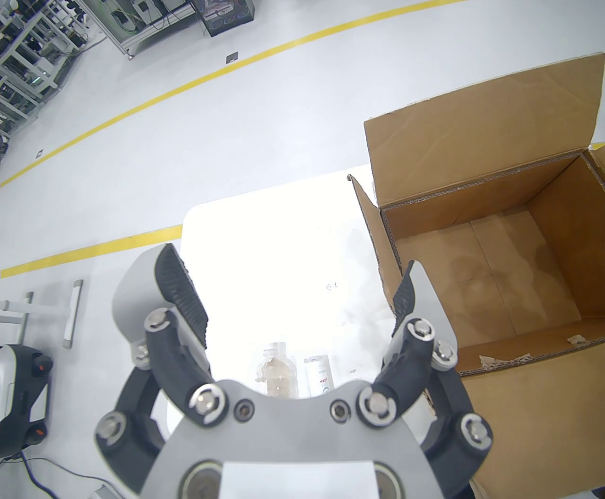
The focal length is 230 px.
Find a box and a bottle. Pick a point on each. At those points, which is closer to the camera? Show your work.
Box: pixel (490, 189), depth ≈ 33.0 cm
Bottle: pixel (276, 373), depth ≈ 46.4 cm
Comparison: 33.0 < 46.4
Closer to the camera: box
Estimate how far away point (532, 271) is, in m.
0.376
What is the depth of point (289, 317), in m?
0.488
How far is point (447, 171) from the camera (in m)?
0.301
